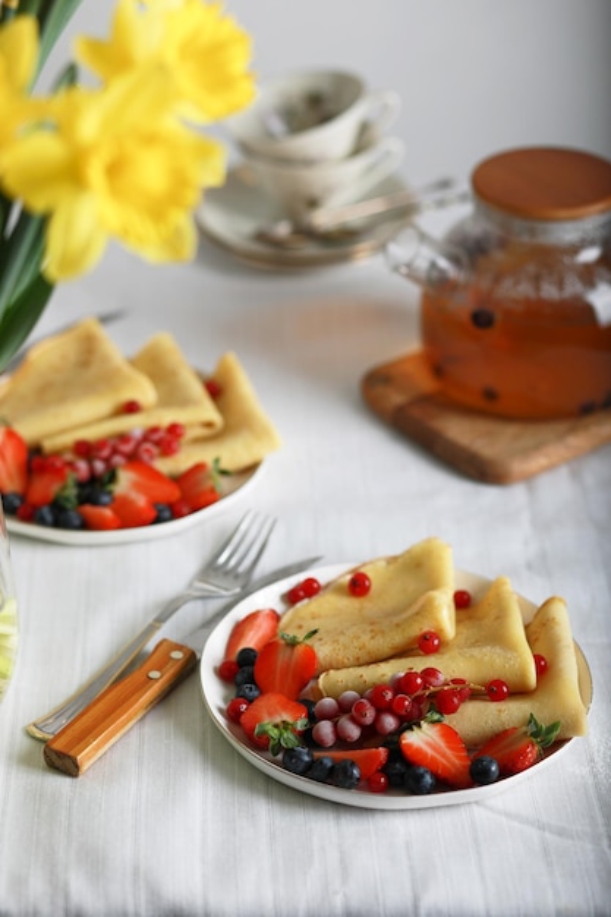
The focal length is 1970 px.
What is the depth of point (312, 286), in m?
1.41
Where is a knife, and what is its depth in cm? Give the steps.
Position in the image: (138, 692)
Edge pixels: (50, 765), (317, 557)
Size in pixels = √((317 - 50)² + (765 - 557)²) = 338 px
Real size ≈ 16.8 cm
Distance from the camera = focal length · real size / size in pixels = 1970 · 16.8 / 338 = 97.9 cm
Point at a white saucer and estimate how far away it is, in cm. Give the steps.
Position in the image: (260, 211)
Edge pixels: (195, 216), (387, 239)
Size in pixels = √((387 - 195)² + (239 - 216)²) = 193 px
Real size ≈ 14.4 cm
Distance from the camera = focal length · real size / size in pixels = 1970 · 14.4 / 193 = 147.0 cm
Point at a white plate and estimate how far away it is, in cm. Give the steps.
Position in the image: (323, 790)
Edge pixels: (200, 670), (551, 760)
Size in pixels = √((551 - 200)² + (760 - 670)²) = 362 px
Real size ≈ 17.8 cm
Distance from the camera = focal length · real size / size in pixels = 1970 · 17.8 / 362 = 96.9 cm
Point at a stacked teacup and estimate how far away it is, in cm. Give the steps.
Position in the image: (318, 139)
Edge pixels: (239, 148), (402, 141)
Size in pixels = √((402 - 239)² + (148 - 141)²) = 163 px
Real size ≈ 11.8 cm
Distance from the camera = focal length · real size / size in pixels = 1970 · 11.8 / 163 = 142.6 cm
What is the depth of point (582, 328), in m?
1.18
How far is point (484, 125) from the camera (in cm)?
176.1
